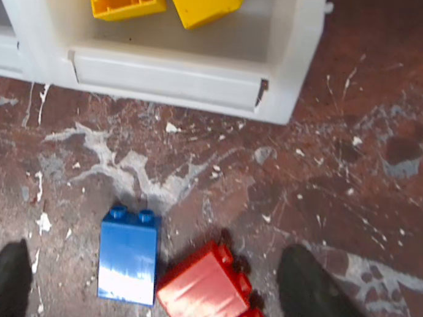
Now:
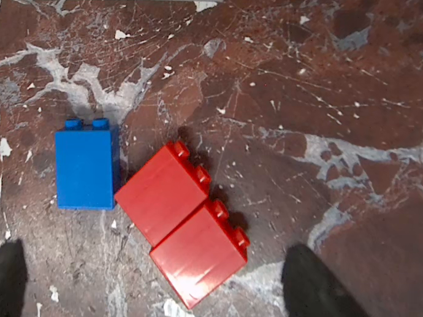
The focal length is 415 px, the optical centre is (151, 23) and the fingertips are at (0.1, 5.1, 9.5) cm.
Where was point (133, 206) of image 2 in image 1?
[173, 304]
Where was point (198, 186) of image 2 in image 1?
[240, 295]
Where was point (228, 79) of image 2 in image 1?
[276, 188]
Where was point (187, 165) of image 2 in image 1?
[230, 271]
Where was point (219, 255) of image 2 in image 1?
out of view
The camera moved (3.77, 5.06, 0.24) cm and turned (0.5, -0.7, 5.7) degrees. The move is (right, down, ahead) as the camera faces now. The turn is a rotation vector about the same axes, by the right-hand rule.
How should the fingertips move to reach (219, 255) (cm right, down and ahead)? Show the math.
In image 1: out of view, so can't triangulate
Estimated depth ≈ 20.4 cm
Right of the camera ≈ 3.3 cm
Down from the camera ≈ 10.7 cm
Offset = (right, down, depth) − fingertips = (3.3, 10.7, 20.4) − (0.1, 5.1, 9.5) = (3.2, 5.6, 10.9) cm
Would closing now pinch that exact spot? no
